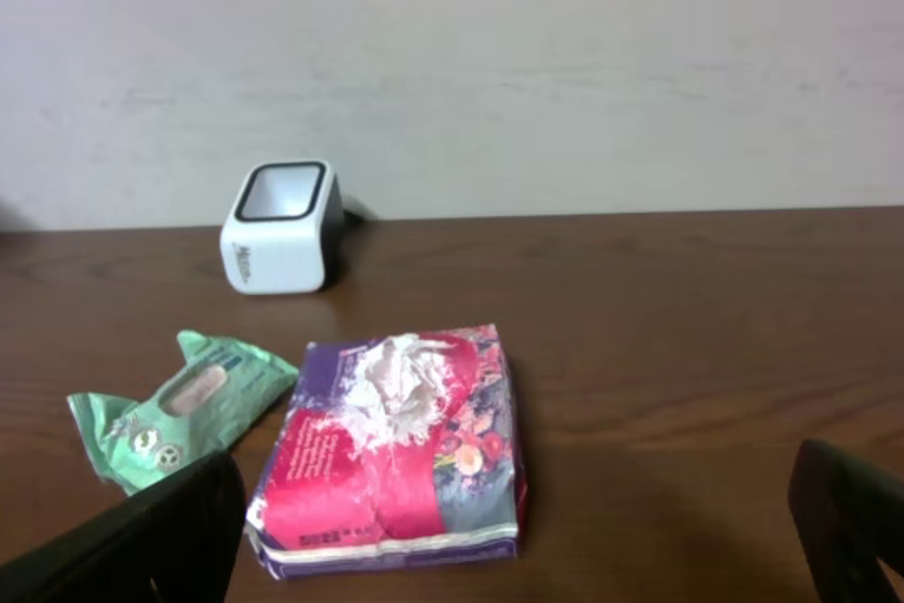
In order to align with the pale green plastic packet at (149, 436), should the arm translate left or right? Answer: left
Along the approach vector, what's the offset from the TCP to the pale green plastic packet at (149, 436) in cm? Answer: 15.6 cm
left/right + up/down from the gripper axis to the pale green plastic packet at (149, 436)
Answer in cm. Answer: 19.0 cm left, then 11.3 cm down
